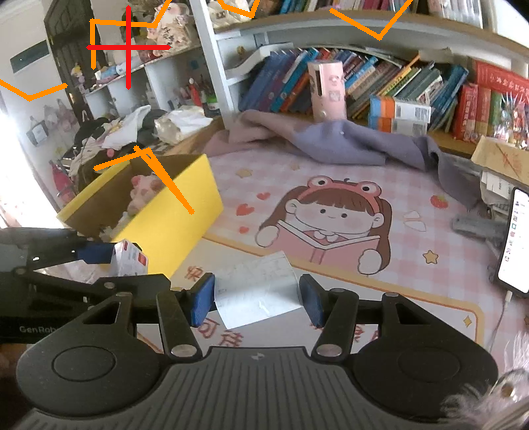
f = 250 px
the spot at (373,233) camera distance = 34 cm.
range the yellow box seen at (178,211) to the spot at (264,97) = 50 cm.
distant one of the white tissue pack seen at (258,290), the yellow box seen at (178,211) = The yellow box.
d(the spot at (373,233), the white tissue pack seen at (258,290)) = 28 cm.
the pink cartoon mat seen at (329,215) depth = 39 cm.
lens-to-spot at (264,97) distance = 67 cm.
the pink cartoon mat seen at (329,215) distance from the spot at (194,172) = 22 cm.
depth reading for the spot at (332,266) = 32 cm.
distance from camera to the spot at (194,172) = 36 cm.
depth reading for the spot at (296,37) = 63 cm.
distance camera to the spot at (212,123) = 72 cm.
